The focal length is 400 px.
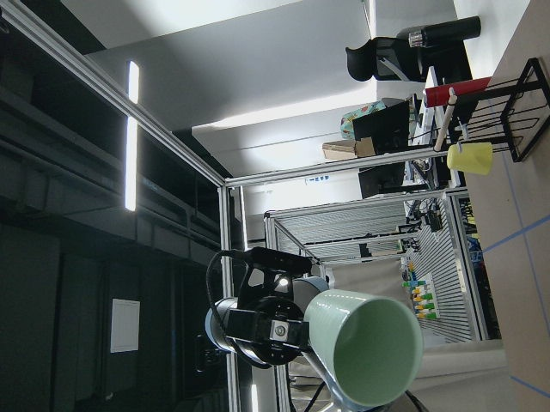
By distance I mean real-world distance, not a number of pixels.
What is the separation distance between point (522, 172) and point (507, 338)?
0.598 meters

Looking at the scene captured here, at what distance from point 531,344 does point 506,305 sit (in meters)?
0.171

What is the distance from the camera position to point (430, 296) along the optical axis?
8.805 ft

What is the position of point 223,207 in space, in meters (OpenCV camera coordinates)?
(-0.207, 0.011, 1.598)

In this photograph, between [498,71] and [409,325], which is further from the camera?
[498,71]

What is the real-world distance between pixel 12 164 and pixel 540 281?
9.901 feet

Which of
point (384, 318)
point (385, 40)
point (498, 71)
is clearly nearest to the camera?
point (384, 318)

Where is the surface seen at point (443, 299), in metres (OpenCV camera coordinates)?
(1.016, 0.571, 2.388)

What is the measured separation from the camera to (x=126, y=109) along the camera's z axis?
3.284 feet

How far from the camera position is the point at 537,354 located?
101.1 cm

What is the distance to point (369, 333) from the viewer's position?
0.368 meters

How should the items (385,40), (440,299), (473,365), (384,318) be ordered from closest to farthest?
(384,318) → (473,365) → (440,299) → (385,40)

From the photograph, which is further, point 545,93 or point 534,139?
point 534,139

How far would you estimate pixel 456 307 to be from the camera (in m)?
2.094

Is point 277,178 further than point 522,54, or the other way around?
point 277,178

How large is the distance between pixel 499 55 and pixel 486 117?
0.254 meters

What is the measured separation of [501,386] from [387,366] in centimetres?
171.1

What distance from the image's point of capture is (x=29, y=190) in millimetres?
2785

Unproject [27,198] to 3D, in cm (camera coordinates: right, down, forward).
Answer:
(-172.4, -4.1, 274.7)

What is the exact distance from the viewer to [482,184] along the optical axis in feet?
4.103

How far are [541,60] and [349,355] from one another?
0.730 metres

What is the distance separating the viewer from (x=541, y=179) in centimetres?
84.3

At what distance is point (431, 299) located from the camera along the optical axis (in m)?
2.690
